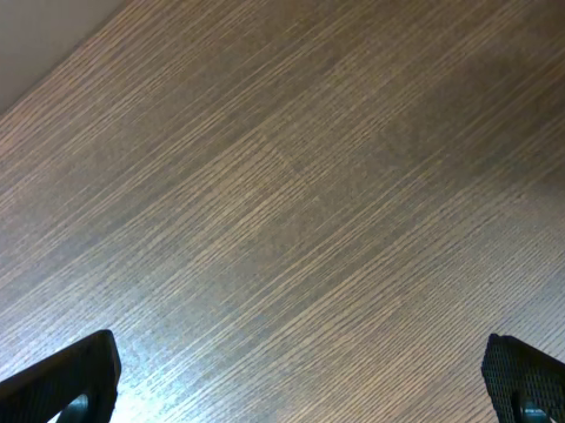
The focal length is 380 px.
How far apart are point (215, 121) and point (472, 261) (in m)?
0.20

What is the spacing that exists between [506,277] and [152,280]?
0.23m

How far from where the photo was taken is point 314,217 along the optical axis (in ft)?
0.83

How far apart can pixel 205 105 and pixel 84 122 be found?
0.297ft

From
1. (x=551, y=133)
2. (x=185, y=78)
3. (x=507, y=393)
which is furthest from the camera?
(x=185, y=78)

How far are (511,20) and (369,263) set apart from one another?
19.1 cm

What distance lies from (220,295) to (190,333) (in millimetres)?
33

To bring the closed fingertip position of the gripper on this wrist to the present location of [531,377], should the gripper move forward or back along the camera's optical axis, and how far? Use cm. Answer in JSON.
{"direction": "back", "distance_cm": 2.1}

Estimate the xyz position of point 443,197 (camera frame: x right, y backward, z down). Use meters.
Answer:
(0.106, -0.243, -0.009)

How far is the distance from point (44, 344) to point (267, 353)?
158 millimetres

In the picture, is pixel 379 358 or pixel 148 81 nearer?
pixel 379 358

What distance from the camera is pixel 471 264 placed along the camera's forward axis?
0.779ft

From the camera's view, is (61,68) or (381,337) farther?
(61,68)

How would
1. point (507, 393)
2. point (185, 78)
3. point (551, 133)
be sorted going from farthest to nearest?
1. point (185, 78)
2. point (551, 133)
3. point (507, 393)

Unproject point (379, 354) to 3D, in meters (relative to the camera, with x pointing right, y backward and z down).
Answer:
(0.063, -0.242, 0.092)

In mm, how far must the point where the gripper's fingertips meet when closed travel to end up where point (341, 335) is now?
162

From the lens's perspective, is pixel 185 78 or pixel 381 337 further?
pixel 185 78

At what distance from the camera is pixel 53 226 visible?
0.929 ft

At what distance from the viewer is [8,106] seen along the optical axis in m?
0.29

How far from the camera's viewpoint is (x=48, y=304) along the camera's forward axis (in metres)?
0.28

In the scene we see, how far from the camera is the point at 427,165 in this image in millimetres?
246

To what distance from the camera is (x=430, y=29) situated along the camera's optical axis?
252 mm

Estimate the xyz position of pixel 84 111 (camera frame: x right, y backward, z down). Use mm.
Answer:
(-143, -286, -73)

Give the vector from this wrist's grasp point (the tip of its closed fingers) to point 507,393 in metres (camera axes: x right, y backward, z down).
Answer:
(0.044, 0.013, 0.006)

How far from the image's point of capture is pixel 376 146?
9.91 inches

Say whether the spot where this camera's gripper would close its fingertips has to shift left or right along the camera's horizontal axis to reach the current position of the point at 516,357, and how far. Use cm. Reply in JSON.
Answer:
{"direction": "right", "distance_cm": 4.4}

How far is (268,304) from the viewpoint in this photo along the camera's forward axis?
255 mm
